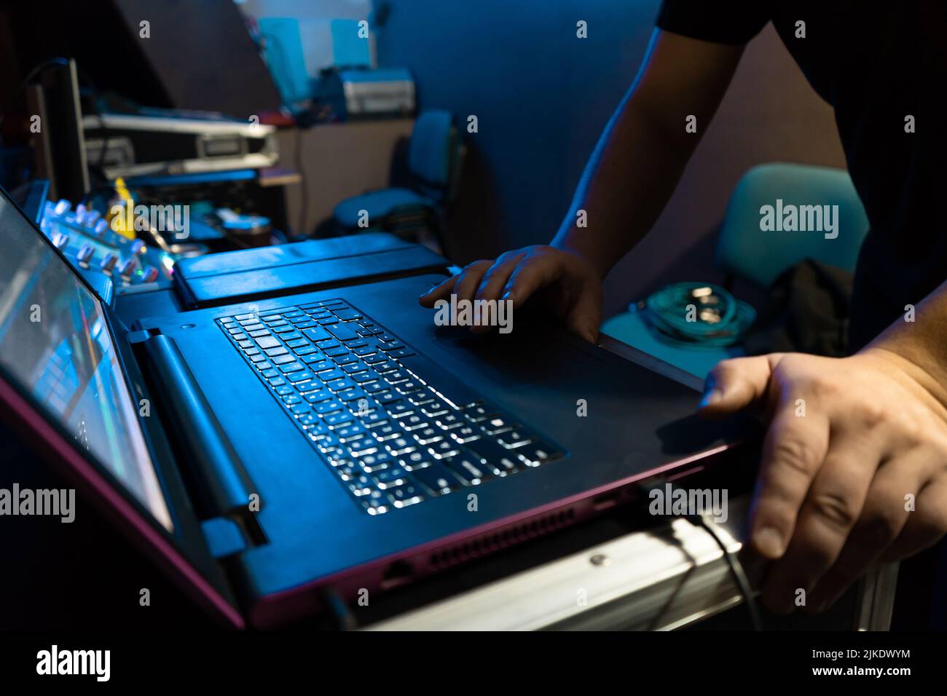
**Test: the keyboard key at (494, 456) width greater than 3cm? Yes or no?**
no

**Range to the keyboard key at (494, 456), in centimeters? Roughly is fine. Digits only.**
64

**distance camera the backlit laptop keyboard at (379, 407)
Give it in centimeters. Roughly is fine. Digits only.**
69

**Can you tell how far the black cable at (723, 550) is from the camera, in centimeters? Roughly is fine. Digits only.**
63

